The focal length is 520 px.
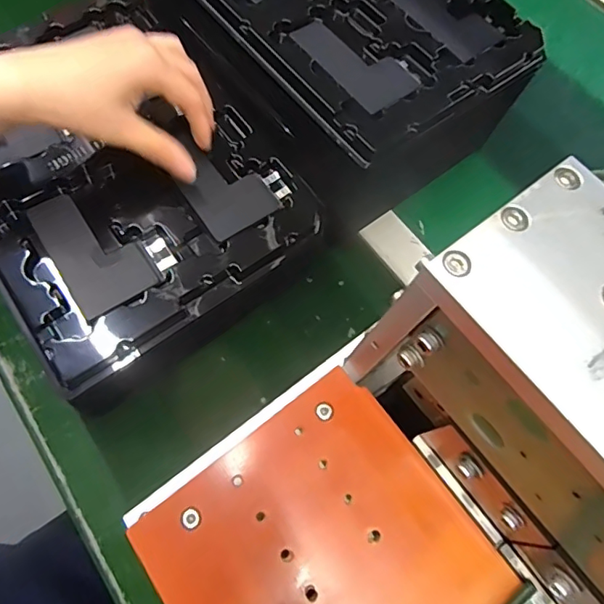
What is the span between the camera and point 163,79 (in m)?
0.303

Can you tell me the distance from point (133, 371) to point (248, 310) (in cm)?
9.9

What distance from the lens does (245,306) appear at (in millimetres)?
423

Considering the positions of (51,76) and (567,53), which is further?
(567,53)

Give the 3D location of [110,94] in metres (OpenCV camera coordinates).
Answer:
(-0.114, -0.124, 0.288)

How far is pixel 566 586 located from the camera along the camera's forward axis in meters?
0.241

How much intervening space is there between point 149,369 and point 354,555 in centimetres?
20.2

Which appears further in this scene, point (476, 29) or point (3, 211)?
point (476, 29)

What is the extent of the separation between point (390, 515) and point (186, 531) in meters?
0.100

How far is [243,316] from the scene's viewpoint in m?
0.421

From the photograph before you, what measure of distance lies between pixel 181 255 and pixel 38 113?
12.3 cm

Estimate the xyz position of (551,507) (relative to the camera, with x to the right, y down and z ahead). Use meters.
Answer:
(0.091, 0.074, 0.210)

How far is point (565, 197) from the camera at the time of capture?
191 millimetres

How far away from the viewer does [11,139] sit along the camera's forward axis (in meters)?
0.337

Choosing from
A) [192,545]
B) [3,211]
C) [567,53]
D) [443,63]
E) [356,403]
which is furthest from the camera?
[567,53]

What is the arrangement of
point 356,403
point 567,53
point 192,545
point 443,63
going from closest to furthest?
1. point 192,545
2. point 356,403
3. point 443,63
4. point 567,53

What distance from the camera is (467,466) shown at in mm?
254

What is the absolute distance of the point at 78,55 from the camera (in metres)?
0.283

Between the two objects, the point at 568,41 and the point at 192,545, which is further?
the point at 568,41

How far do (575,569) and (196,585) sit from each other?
0.166m

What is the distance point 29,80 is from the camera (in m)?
0.271

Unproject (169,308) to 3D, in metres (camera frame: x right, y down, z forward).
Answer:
(-0.085, 0.003, 0.329)

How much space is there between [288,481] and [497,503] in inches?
3.87
